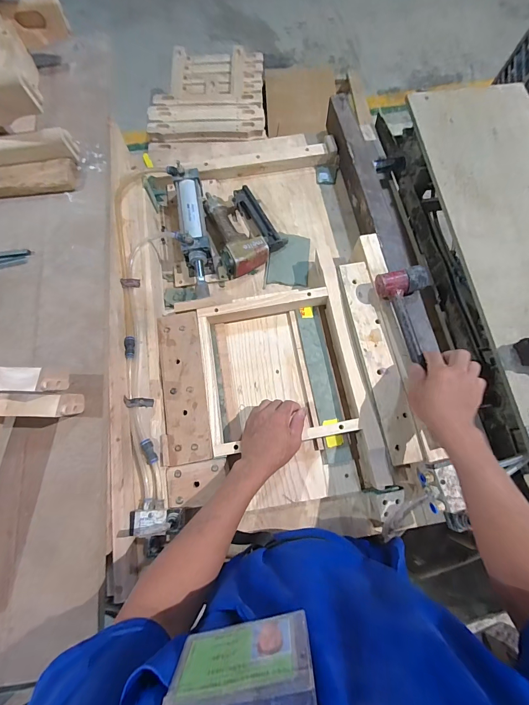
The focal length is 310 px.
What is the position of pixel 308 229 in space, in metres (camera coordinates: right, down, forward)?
(0.108, -0.301, 0.771)

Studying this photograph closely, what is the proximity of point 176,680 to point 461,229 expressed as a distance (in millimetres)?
762

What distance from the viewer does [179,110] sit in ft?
4.517

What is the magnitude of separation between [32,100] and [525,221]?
2.981 ft

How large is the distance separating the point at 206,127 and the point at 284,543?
1.538 metres

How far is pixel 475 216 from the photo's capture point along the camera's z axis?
62.5 centimetres

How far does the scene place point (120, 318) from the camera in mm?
588

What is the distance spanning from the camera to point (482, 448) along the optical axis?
0.430m

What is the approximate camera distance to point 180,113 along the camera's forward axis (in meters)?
1.365

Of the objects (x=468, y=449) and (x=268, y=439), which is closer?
(x=468, y=449)

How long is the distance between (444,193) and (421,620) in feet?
2.315

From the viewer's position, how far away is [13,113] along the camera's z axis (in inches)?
20.09

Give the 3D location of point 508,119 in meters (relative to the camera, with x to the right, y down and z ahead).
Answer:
(0.544, -0.518, 0.701)

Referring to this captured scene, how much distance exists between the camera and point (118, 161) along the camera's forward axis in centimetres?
74.2

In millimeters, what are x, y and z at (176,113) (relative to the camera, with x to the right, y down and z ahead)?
(-380, -1037, 1365)

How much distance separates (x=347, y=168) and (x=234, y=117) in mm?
889

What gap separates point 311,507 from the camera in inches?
23.34

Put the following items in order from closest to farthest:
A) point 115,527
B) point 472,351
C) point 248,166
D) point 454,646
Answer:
point 454,646, point 115,527, point 472,351, point 248,166

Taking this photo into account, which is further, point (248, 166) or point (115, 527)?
point (248, 166)

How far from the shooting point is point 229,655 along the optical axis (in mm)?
236

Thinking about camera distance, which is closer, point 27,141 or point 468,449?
point 468,449

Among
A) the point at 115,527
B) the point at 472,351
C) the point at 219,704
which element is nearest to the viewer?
the point at 219,704

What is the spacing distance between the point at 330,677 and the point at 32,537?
0.432 m
